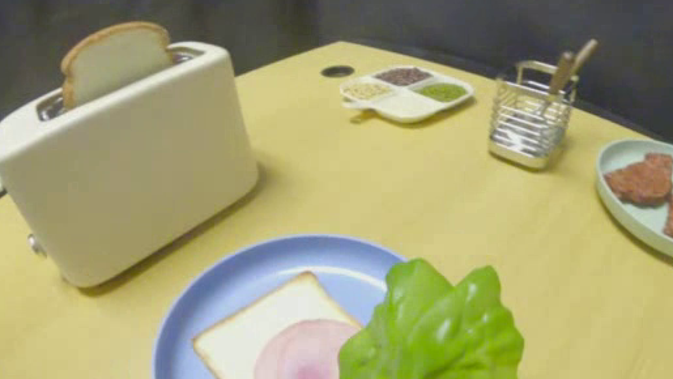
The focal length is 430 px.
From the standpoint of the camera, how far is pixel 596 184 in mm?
390

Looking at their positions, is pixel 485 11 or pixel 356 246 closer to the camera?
pixel 356 246

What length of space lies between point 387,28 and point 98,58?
2.215 ft

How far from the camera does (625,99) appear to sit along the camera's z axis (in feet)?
1.875

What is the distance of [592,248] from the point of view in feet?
1.119

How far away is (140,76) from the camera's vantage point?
30.7cm

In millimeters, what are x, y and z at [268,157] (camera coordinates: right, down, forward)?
(-82, -45, 508)

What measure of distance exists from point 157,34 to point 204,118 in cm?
9.4

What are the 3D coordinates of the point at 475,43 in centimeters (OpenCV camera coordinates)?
(24.0, -31.5, 72.1)

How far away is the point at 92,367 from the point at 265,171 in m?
0.298

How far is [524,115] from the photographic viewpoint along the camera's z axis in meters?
0.419

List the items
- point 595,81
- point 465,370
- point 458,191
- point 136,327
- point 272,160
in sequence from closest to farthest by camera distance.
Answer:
point 465,370 < point 136,327 < point 458,191 < point 272,160 < point 595,81

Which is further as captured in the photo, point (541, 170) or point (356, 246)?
point (541, 170)

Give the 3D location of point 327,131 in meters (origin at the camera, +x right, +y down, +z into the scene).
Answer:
(-0.013, -0.086, 0.546)

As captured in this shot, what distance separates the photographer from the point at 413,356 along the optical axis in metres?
0.141

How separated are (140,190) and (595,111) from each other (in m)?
0.669

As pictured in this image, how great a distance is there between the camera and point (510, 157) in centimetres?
44.7

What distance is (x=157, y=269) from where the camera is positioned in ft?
1.212

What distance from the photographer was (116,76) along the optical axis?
292mm

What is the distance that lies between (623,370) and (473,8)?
2.287 ft

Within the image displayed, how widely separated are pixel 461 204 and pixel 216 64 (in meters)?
0.273

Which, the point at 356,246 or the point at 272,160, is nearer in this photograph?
the point at 356,246

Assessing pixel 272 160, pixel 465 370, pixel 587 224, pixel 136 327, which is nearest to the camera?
pixel 465 370
